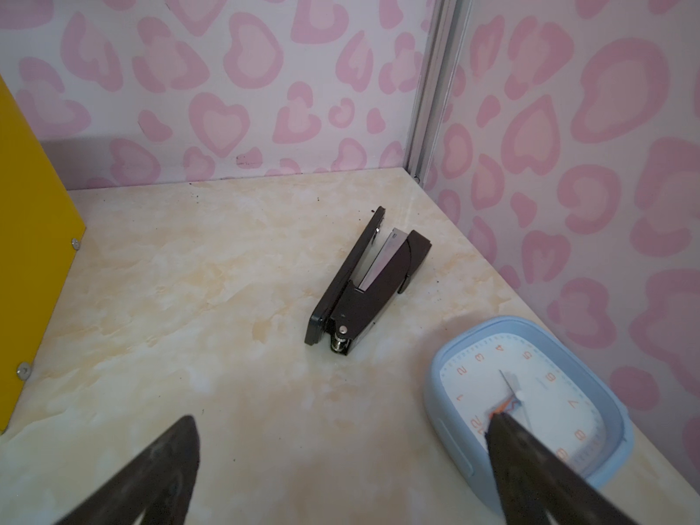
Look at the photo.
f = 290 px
Prompt: Is the spot at pixel (561, 410) or the spot at pixel (284, 73) the nearer one?
Response: Should be the spot at pixel (561, 410).

Prompt: In this picture, how far from the camera is the spot at pixel (411, 411)? No need to be exact.
Response: It's 200 mm away.

Prompt: Work out which of the spot at pixel (354, 272) and the spot at pixel (130, 66) is closer to the camera.
Response: The spot at pixel (354, 272) is nearer the lens.

Prompt: Depth estimate for the spot at pixel (333, 126), please. No need to be exact.
Response: Estimated at 437 mm.

Prompt: how far is it the spot at pixel (411, 411) to the spot at pixel (130, 66)
No need to be exact.
Response: My estimate is 432 mm.

Prompt: Estimate the distance between the camera and the spot at pixel (665, 141). No need to be exact.
Response: It's about 224 mm away.

Prompt: distance between the spot at pixel (284, 73) and the spot at pixel (665, 141)? No need to be exact.
Response: Best guess: 380 mm.

